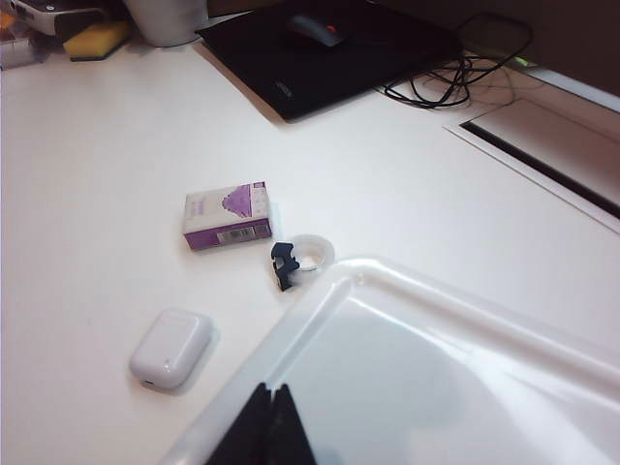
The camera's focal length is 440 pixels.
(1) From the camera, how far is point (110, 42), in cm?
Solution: 77.7 cm
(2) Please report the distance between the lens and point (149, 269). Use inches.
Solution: 14.9 in
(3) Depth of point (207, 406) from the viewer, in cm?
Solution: 28.4 cm
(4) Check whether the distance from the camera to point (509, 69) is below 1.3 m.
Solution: Yes
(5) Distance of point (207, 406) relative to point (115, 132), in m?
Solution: 0.413 m
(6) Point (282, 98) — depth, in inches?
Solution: 20.9 in
